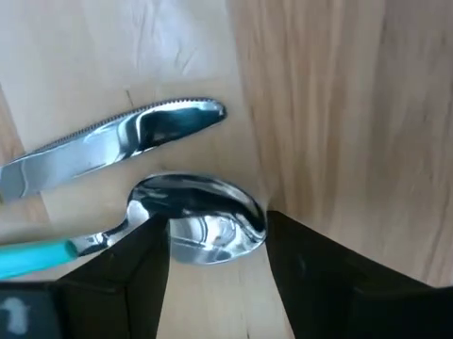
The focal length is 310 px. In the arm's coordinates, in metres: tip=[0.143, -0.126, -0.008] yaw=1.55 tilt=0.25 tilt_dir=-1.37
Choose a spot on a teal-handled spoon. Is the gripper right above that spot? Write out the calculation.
Teal-handled spoon: at (200, 212)
Spot straight below the gripper: (221, 223)
Error right in the picture ≈ -0.008 m
Error up in the picture ≈ 0.004 m
Picture right, in the arm's axes = (cos(yaw), sin(yaw)) = (cos(1.55), sin(1.55)) = (0.021, 1.000)
Picture up, in the arm's axes = (-sin(yaw), cos(yaw)) = (-1.000, 0.021)
Move = error right * picture right + error up * picture up = -0.008 * (0.021, 1.000) + 0.004 * (-1.000, 0.021) = (-0.004, -0.008) m
New position = tip + move = (0.143, -0.126) + (-0.004, -0.008) = (0.139, -0.134) m
Distance to move = sqrt((-0.004)^2 + (-0.008)^2) = 0.009 m
Lined up (within 0.02 m)? 0.009 < 0.02, so yes
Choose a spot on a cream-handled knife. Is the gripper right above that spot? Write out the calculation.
Cream-handled knife: at (110, 150)
Spot straight below the gripper: (221, 223)
Error right in the picture ≈ -0.044 m
Error up in the picture ≈ 0.023 m
Picture right, in the arm's axes = (cos(yaw), sin(yaw)) = (cos(1.55), sin(1.55)) = (0.021, 1.000)
Picture up, in the arm's axes = (-sin(yaw), cos(yaw)) = (-1.000, 0.021)
Move = error right * picture right + error up * picture up = -0.044 * (0.021, 1.000) + 0.023 * (-1.000, 0.021) = (-0.024, -0.044) m
New position = tip + move = (0.143, -0.126) + (-0.024, -0.044) = (0.119, -0.170) m
Distance to move = sqrt((-0.024)^2 + (-0.044)^2) = 0.050 m
Lined up (within 0.02 m)? 0.050 >= 0.02, so no
